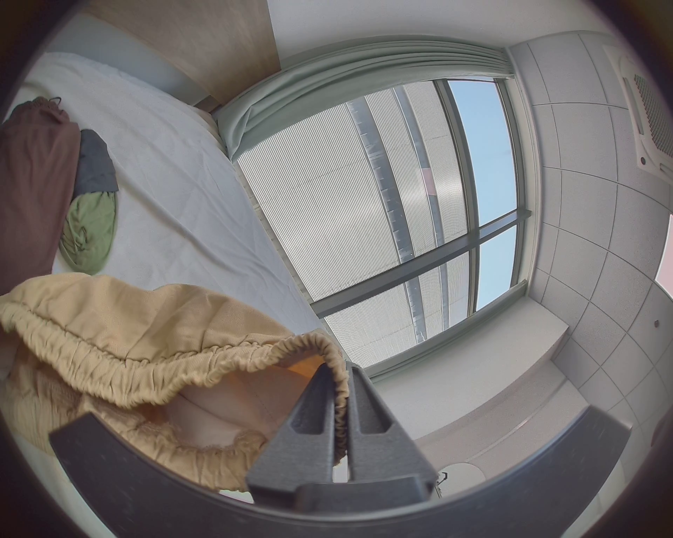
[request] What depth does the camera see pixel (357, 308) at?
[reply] 1.521 metres.
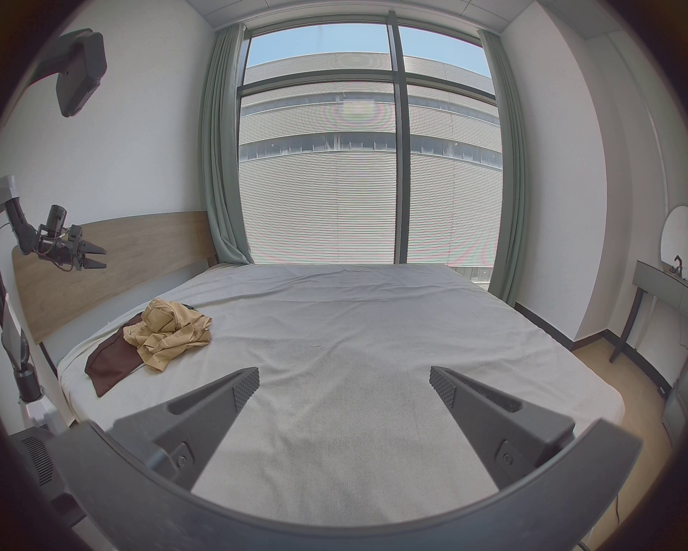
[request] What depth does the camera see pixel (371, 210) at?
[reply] 1.476 metres.
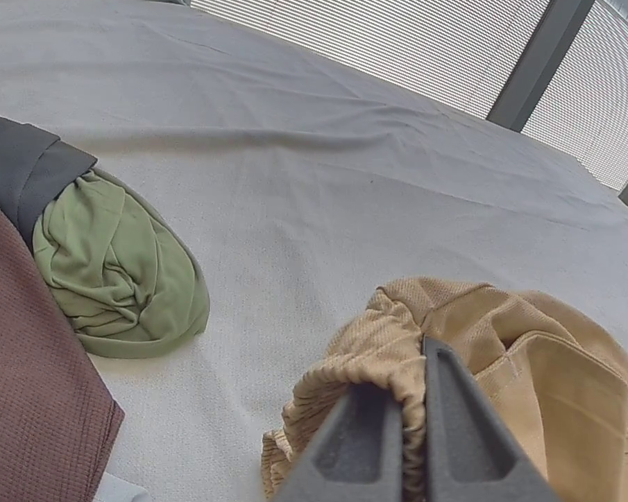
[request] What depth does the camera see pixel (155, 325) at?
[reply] 0.226 metres.
